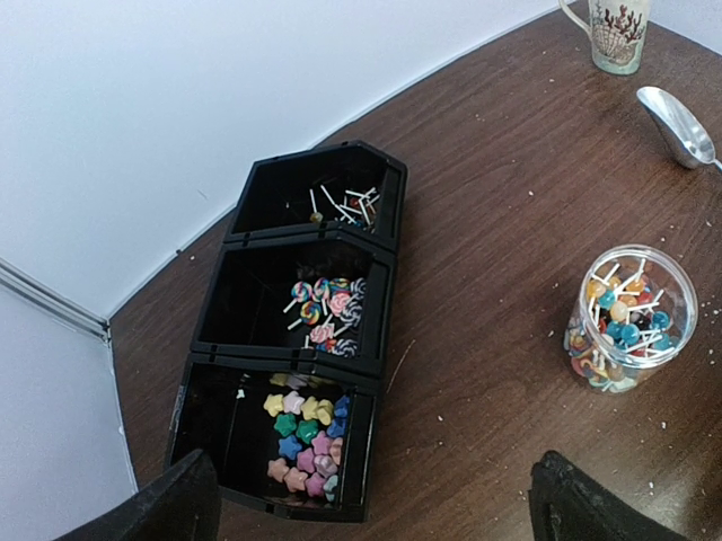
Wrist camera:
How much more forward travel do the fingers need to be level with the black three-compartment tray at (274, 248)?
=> About 277 mm
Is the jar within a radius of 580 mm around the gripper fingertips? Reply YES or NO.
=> YES
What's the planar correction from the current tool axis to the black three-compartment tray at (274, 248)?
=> Left by 98 mm and down by 32 mm
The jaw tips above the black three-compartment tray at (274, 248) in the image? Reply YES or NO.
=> NO
